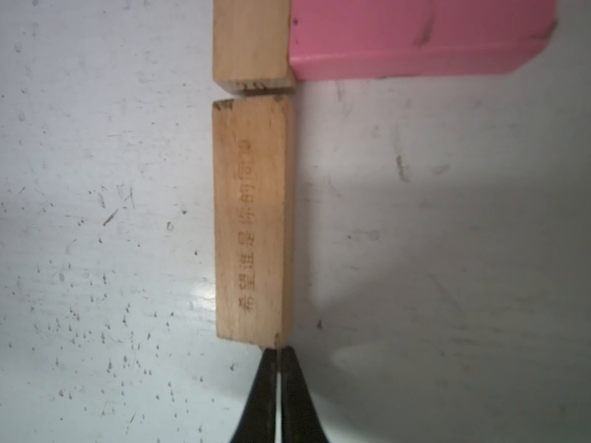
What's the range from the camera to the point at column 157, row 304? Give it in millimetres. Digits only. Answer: 108
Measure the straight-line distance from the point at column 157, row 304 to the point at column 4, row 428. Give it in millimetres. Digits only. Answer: 152
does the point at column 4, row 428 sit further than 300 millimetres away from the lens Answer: no
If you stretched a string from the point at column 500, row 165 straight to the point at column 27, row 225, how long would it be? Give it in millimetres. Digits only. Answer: 204
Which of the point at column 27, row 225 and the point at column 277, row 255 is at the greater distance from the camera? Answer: point at column 27, row 225
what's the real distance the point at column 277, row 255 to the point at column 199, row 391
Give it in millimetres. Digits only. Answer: 79
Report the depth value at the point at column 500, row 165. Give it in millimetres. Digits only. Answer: 77
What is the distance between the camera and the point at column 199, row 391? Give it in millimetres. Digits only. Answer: 110
